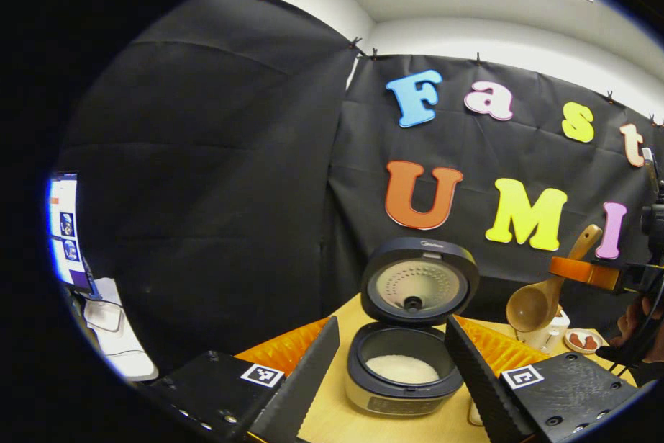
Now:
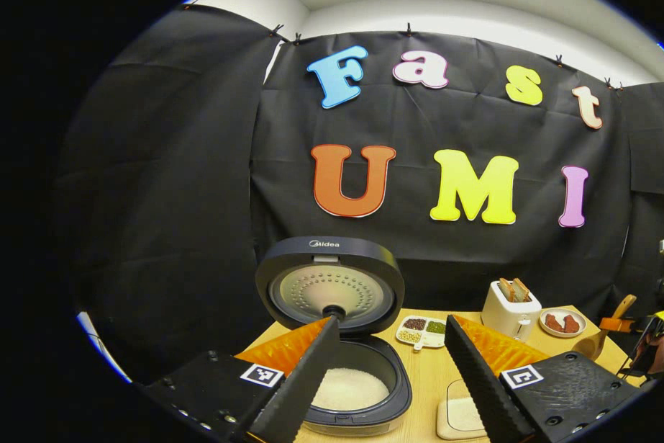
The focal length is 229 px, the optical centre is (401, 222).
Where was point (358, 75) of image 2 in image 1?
[433, 99]
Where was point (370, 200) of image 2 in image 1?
[436, 216]
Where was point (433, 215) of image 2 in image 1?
[488, 235]
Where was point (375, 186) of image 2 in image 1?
[441, 204]
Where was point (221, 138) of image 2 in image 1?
[305, 141]
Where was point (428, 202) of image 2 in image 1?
[485, 224]
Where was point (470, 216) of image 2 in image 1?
[520, 240]
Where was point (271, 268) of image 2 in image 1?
[384, 259]
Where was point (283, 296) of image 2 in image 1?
[378, 284]
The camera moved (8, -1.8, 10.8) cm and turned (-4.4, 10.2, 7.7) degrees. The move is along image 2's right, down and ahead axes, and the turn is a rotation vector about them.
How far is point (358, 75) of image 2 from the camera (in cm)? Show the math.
Match in image 1: (433, 99)
Lens distortion: too large to triangulate
Depth ≈ 76.0 cm
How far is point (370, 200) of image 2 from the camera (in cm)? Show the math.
Match in image 1: (436, 216)
Lens distortion: small
Without the rotation = (436, 216) rotated by (4.4, -10.2, -7.7) degrees = (393, 197)
Shift in x = 393 - 370 = 23 px
Pixels from centre = 393 - 401 = -8 px
Depth = (focal length × move right - pixels from centre × move ahead) / shift = (229 × 8 - (-8) × 10.8) / 23 = (1832 - (-86.4)) / 23 = 1918.4 / 23 = 83.4 cm
